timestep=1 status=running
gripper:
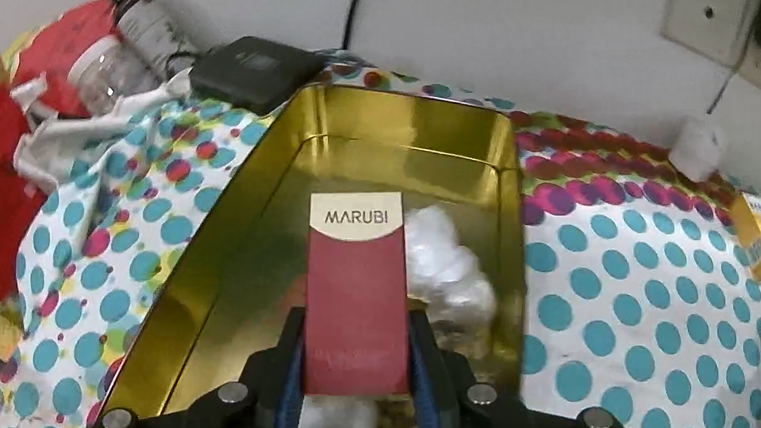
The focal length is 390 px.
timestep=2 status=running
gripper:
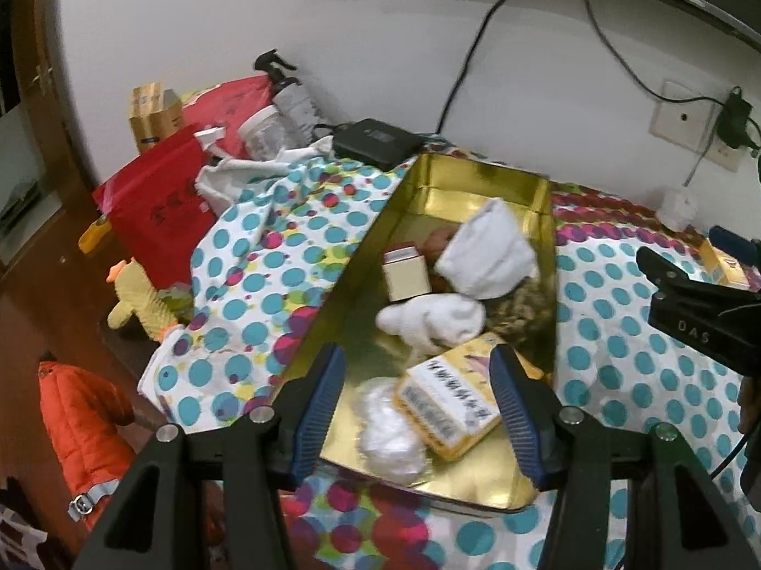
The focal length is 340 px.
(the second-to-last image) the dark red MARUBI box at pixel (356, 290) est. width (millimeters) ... 28
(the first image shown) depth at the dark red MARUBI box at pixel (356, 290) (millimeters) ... 109
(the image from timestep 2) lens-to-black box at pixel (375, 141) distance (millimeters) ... 463
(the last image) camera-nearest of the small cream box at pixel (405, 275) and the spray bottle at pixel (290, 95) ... small cream box
